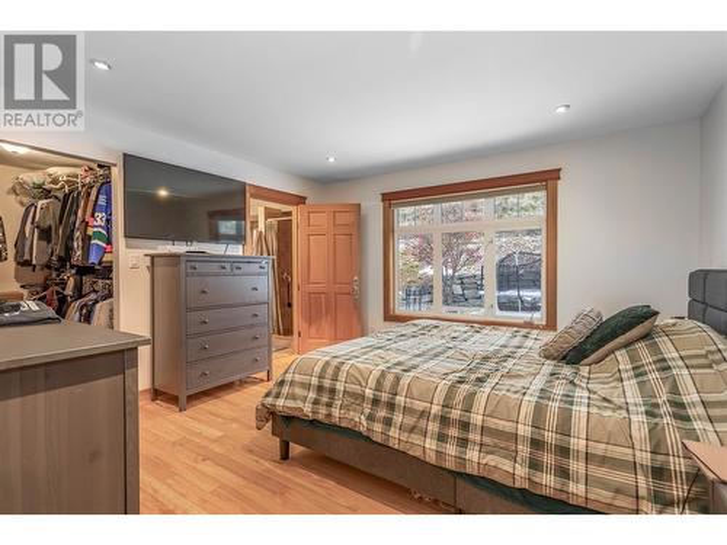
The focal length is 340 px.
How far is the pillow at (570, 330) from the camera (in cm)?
194.8
